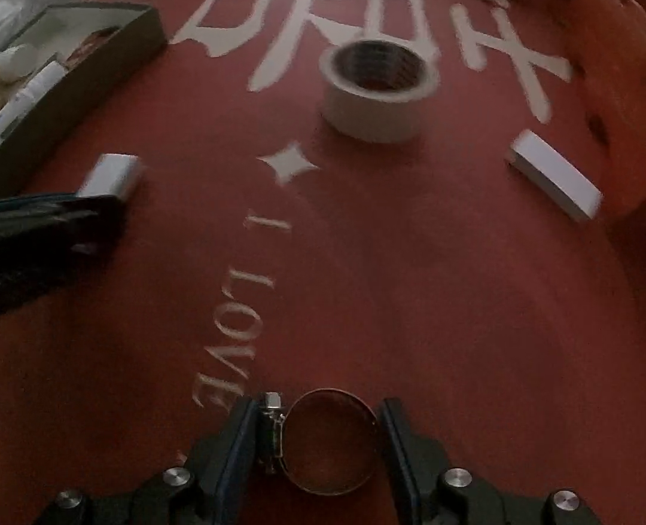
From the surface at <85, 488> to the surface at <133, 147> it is 16.9 cm.
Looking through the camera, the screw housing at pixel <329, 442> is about 11.9 cm away.
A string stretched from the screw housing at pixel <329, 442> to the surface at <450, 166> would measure 13.2 cm.
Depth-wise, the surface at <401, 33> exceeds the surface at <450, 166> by 4.6 cm.
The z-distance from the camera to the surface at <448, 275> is 14.3 cm.
